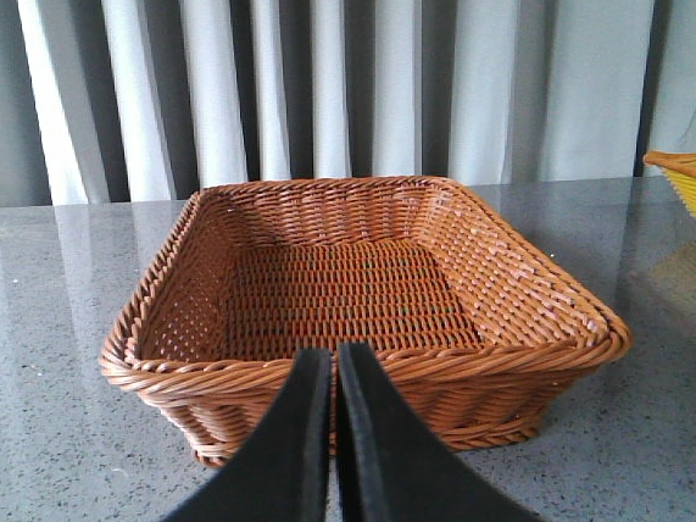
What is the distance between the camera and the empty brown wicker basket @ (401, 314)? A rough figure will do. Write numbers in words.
Forty-three centimetres
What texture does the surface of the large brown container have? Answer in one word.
Woven
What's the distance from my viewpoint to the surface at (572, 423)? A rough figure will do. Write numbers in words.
Thirty-two centimetres
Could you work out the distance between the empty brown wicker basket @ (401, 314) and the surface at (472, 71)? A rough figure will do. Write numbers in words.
Forty-four centimetres
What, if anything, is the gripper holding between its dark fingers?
The gripper isn't holding anything.
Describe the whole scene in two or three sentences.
An empty brown woven basket sits on a grey speckled surface, with the dark fingers of a gripper in front of it. Part of a yellow-orange woven item shows at the right edge. Behind the surface are pale vertical folds or panels with dark gaps between some of them.
